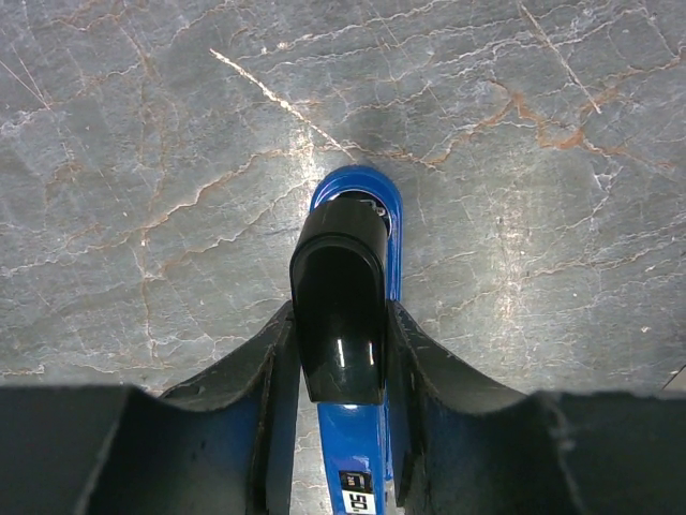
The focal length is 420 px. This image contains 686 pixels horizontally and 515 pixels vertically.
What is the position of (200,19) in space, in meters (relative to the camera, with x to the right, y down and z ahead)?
(-0.055, -0.088, 0.154)

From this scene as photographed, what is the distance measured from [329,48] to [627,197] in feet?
0.41

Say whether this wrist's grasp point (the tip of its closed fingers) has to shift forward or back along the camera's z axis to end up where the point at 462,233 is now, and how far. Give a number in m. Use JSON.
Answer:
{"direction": "forward", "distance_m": 0.021}

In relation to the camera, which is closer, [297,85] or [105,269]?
[297,85]

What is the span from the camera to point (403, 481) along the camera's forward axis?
0.349ft

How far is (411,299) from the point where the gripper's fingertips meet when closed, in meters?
0.04

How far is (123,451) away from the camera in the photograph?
3.8 centimetres

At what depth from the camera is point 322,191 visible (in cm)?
15.9

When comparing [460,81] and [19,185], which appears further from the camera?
[19,185]

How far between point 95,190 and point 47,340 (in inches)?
3.54

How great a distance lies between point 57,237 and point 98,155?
0.155ft

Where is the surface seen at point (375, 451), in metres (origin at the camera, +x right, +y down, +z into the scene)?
(0.010, 0.071, 0.155)

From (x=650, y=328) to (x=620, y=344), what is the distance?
0.043 feet

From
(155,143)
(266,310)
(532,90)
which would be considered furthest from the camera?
(266,310)

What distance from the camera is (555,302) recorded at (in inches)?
6.90

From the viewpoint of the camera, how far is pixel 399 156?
162 mm

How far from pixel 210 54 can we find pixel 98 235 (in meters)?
0.10

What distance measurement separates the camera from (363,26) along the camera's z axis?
0.15 metres

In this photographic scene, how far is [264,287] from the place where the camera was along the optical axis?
7.41 inches

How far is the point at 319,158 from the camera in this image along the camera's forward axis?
166 mm

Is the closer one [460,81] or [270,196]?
[460,81]

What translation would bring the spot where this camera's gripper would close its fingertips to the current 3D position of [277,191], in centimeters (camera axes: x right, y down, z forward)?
(-2.8, -4.7, 2.3)

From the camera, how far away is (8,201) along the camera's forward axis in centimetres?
18.8

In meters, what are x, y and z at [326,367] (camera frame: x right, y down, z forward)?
(-0.007, 0.035, 0.134)

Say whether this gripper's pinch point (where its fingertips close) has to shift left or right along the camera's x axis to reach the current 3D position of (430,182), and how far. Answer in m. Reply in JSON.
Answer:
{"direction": "right", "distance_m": 0.034}

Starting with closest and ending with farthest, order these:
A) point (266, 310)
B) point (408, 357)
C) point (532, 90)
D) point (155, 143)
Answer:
point (408, 357) → point (532, 90) → point (155, 143) → point (266, 310)

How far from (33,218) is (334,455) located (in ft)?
0.56
